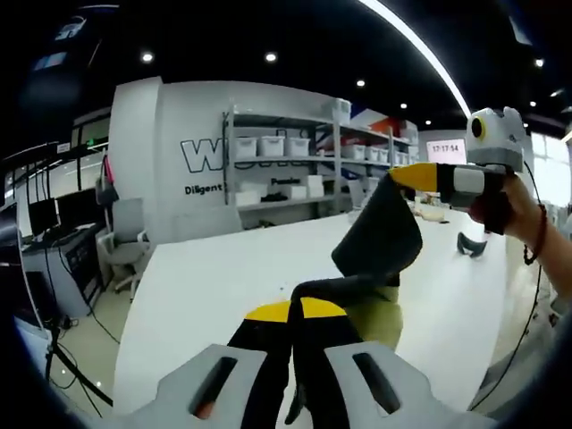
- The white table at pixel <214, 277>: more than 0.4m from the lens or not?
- yep
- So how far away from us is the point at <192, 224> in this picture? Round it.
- 1.0m
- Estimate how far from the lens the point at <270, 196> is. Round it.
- 2.4m
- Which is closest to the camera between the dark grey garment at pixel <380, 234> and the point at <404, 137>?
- the dark grey garment at pixel <380, 234>
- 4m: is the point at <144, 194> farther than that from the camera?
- nope
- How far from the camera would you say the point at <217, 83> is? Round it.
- 2.2m
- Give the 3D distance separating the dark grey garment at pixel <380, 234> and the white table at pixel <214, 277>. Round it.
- 0.6m
